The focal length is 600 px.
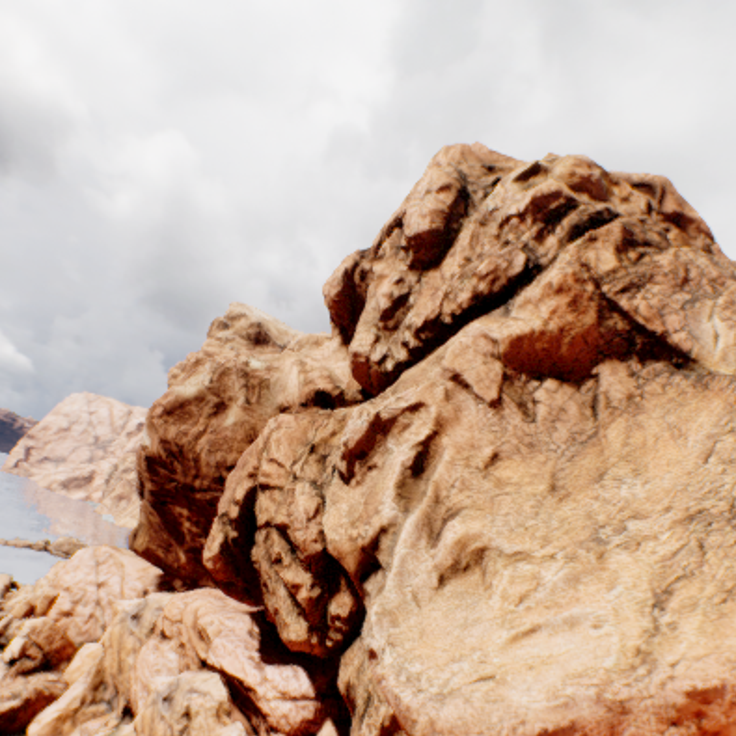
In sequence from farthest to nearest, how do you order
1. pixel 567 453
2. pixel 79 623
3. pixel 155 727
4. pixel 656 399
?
pixel 79 623 > pixel 155 727 > pixel 656 399 > pixel 567 453

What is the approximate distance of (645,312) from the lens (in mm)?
20913

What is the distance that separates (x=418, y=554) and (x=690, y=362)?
39.0 feet

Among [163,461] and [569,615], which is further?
[163,461]

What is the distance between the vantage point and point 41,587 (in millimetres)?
44209

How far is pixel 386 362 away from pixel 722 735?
1562 cm

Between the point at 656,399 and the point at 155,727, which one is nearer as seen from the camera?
the point at 656,399

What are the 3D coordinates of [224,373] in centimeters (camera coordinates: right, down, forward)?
(-809, 46, 3298)

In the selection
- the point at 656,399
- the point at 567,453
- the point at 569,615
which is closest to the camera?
the point at 569,615

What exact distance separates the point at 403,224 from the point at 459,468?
481 inches

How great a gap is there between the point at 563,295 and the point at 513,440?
17.2ft

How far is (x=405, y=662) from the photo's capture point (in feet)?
41.6

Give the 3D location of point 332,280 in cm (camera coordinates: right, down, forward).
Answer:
(-191, -421, 3087)

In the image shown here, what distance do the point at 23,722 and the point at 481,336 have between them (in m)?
36.2

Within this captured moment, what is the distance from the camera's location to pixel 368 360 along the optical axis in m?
24.1

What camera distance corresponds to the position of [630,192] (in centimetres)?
2627

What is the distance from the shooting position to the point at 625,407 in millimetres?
19498

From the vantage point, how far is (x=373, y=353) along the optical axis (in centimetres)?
2406

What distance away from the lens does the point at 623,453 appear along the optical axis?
58.7ft

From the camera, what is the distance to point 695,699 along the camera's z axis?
11519mm

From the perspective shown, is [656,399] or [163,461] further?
[163,461]

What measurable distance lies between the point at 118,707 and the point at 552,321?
112 ft

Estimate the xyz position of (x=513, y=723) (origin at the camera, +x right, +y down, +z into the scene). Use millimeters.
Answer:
(2884, 7113, 11251)
